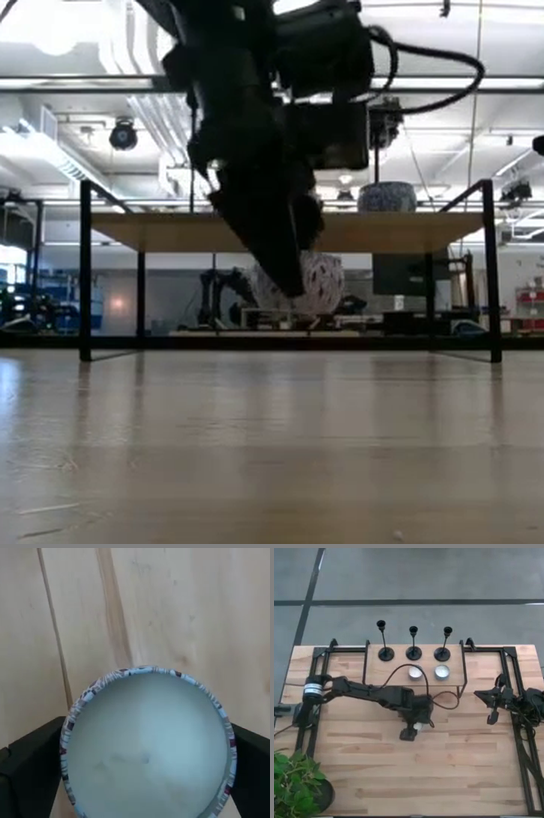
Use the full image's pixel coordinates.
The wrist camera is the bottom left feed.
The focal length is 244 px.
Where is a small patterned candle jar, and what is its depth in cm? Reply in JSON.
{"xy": [147, 746], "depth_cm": 8.7}
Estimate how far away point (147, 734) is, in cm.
8.7
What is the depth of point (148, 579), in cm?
15.9
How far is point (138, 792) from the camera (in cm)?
8.8
